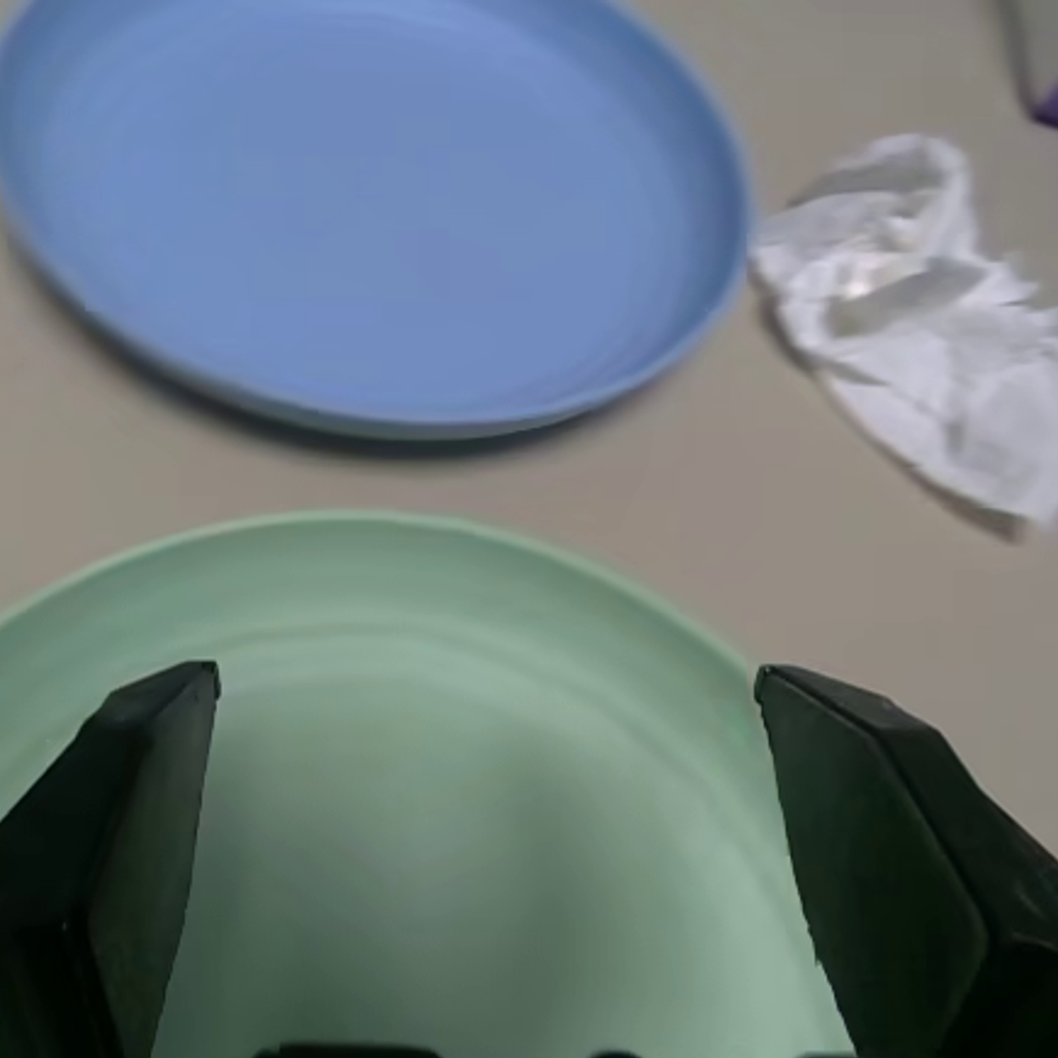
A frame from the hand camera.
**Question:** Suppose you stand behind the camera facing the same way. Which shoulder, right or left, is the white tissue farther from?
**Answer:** Left

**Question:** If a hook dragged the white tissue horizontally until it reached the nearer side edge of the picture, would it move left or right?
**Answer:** Right

